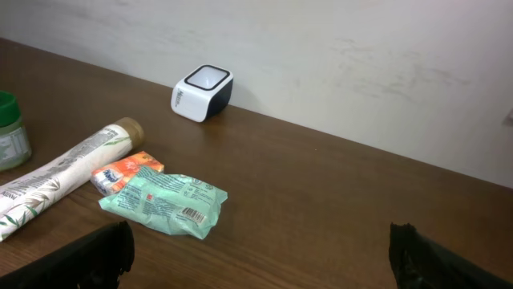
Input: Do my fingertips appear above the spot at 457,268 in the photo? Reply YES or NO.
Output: YES.
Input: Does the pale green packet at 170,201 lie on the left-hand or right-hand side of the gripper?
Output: That's left.
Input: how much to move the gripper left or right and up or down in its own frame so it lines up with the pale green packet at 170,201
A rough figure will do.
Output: Go 95mm to the left and 108mm down.
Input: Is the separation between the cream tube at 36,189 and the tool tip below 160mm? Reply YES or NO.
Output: NO
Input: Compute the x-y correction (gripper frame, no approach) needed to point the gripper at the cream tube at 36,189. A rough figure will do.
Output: The in-plane displacement from the gripper axis to the cream tube at 36,189 amounts to 232mm to the left and 87mm down.
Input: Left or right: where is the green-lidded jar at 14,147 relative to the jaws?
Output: The green-lidded jar at 14,147? left.
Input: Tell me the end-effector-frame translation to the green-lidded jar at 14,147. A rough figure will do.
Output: It's 298mm to the left, 66mm down and 214mm forward.
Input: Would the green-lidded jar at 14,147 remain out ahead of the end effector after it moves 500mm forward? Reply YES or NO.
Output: NO
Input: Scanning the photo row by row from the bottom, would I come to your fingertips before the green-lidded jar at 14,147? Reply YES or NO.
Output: YES.
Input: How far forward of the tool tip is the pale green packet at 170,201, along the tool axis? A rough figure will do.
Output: Roughly 164mm ahead of the tips.
